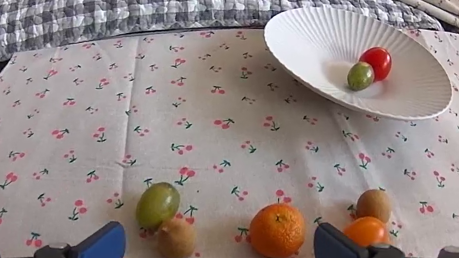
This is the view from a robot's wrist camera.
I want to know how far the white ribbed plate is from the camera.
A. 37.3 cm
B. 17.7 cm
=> A. 37.3 cm
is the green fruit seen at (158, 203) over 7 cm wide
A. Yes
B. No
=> B. No
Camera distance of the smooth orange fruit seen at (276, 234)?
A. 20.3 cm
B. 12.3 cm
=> A. 20.3 cm
